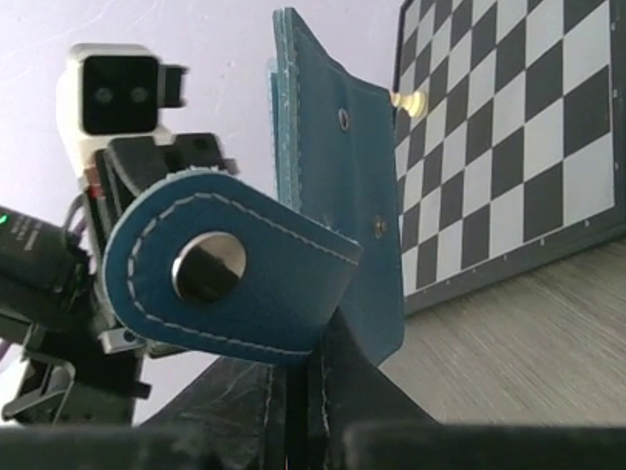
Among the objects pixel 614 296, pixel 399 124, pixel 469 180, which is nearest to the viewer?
pixel 614 296

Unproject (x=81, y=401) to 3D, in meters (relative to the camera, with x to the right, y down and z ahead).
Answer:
(-0.133, 0.095, 0.382)

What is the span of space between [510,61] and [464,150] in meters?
0.067

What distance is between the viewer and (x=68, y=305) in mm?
367

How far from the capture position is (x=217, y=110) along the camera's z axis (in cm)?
74.5

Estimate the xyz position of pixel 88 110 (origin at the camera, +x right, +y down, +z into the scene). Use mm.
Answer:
(-111, -61, 330)

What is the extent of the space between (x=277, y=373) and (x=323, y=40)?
0.687 metres

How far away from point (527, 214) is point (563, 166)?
0.034 meters

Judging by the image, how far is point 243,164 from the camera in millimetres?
757

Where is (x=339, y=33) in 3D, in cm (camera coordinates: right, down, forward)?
(2.9, -22.4, 74.1)

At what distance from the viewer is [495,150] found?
0.402m

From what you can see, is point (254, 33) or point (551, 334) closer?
point (551, 334)

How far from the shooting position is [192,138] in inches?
13.05

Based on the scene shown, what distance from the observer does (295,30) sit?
0.140 metres

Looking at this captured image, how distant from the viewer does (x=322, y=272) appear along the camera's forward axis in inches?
3.84

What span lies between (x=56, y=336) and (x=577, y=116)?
0.304 m

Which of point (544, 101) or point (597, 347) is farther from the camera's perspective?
point (544, 101)

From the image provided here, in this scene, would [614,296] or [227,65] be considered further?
[227,65]

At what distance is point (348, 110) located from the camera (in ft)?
0.528

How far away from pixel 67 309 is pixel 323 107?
267 millimetres

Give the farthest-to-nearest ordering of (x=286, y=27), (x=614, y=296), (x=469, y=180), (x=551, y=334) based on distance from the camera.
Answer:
1. (x=469, y=180)
2. (x=551, y=334)
3. (x=614, y=296)
4. (x=286, y=27)

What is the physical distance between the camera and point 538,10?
38.1cm
